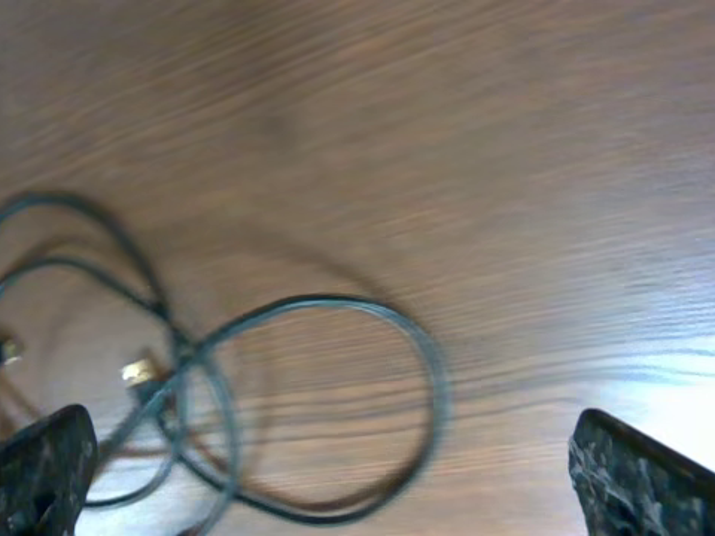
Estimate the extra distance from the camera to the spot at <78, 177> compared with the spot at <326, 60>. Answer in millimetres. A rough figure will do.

Around 38 millimetres deeper.

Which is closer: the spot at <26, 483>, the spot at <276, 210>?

I'd say the spot at <26, 483>.

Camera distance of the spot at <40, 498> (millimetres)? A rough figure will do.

About 75 millimetres.

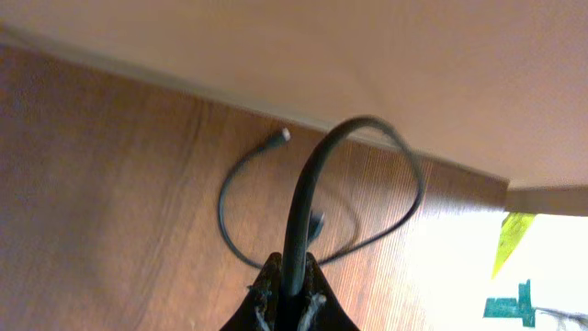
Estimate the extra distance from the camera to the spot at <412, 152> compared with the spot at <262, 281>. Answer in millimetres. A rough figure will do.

Around 297 millimetres deeper.

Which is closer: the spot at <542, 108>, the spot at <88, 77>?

I'd say the spot at <542, 108>.

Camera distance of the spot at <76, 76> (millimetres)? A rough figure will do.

About 396 millimetres.

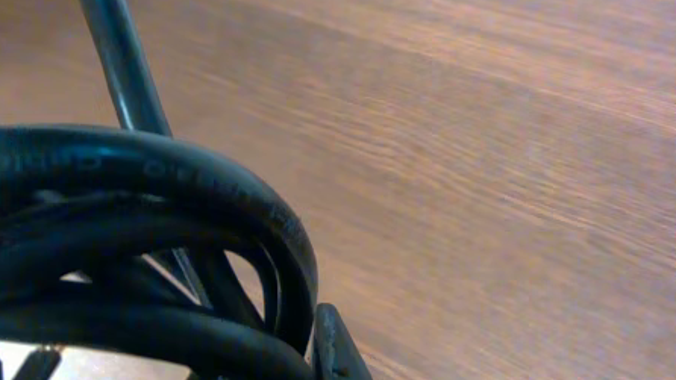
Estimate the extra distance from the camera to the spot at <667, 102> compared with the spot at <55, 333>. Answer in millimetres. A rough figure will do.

Around 327 millimetres deeper.

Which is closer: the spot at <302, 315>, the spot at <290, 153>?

I'd say the spot at <302, 315>.

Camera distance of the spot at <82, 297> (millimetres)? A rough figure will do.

About 67 millimetres.

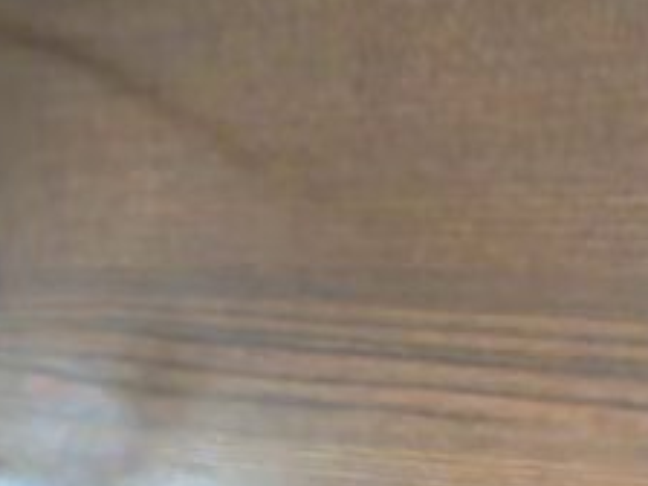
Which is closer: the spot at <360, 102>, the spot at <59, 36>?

I'd say the spot at <360, 102>.

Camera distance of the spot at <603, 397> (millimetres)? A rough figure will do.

About 292 millimetres.

